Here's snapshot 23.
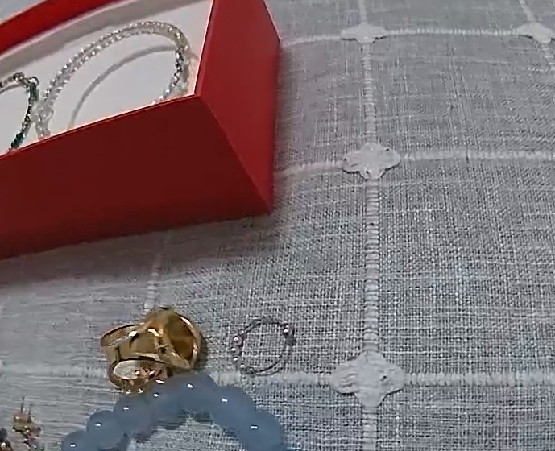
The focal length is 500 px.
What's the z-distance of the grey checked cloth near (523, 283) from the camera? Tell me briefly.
Roughly 122 millimetres from the viewpoint.
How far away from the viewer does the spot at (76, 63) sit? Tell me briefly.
Roughly 181 millimetres from the viewpoint.
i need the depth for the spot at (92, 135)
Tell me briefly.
Somewhere near 126 millimetres.
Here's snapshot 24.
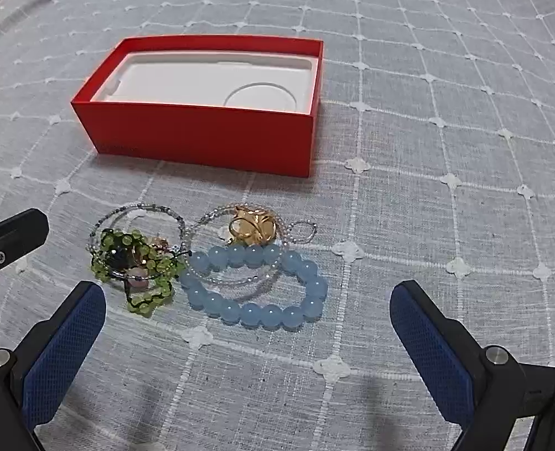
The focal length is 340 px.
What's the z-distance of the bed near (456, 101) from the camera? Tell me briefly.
Roughly 279 millimetres from the viewpoint.
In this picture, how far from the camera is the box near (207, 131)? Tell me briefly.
Depth: 211 millimetres.
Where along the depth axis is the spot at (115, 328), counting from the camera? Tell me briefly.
The camera is 172 millimetres from the spot at (115, 328).
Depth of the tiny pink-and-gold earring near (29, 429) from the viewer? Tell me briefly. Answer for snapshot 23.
The tiny pink-and-gold earring near (29, 429) sits about 142 millimetres away.
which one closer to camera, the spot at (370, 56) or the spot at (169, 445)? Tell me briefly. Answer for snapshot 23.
The nearer one is the spot at (169, 445).
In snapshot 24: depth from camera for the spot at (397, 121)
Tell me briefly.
The spot at (397, 121) sits about 263 millimetres away.
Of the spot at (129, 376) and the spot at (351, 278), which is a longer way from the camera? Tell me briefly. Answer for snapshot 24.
That would be the spot at (351, 278).
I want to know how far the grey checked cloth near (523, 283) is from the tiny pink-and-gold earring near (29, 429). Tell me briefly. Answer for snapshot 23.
Somewhere around 162 millimetres.
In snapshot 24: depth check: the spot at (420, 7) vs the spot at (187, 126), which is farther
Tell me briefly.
Probably the spot at (420, 7).
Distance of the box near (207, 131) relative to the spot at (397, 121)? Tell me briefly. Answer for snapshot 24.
I'd say 157 millimetres.
